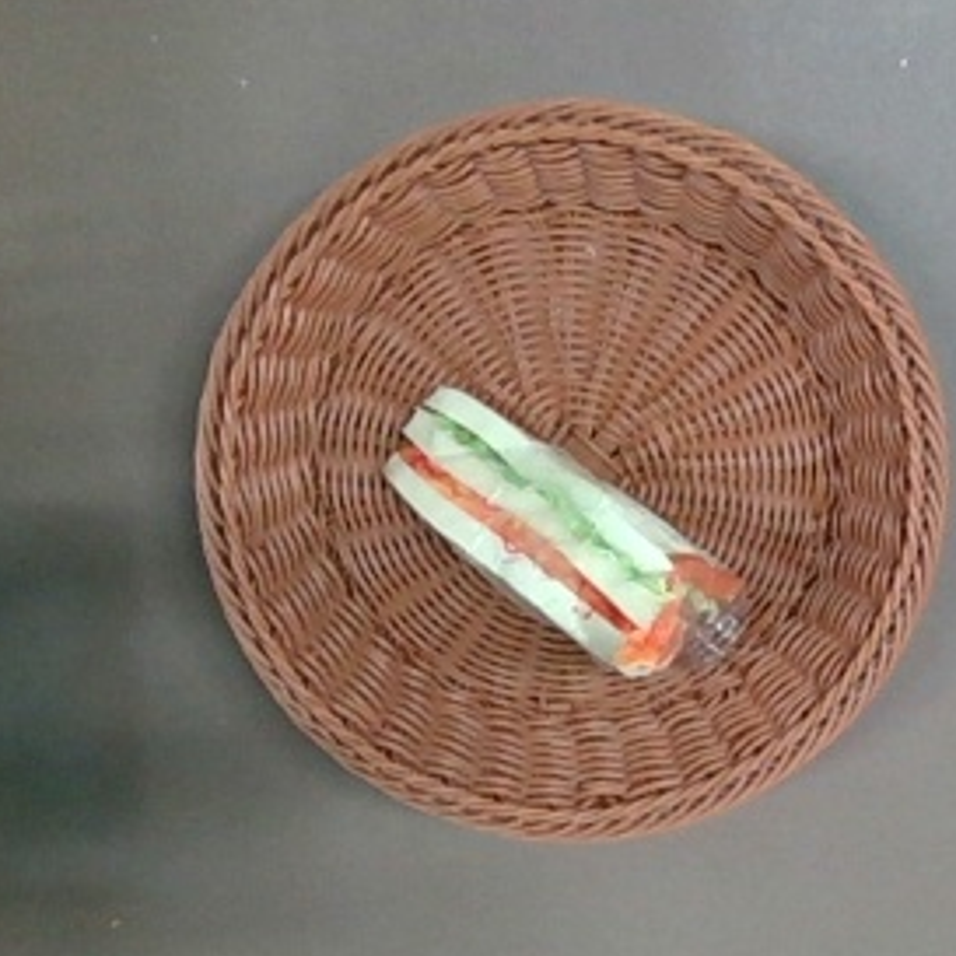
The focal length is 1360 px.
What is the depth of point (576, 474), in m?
0.50
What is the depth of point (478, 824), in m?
0.56
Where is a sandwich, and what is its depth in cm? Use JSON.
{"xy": [562, 530], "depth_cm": 48.9}
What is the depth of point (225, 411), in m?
0.52
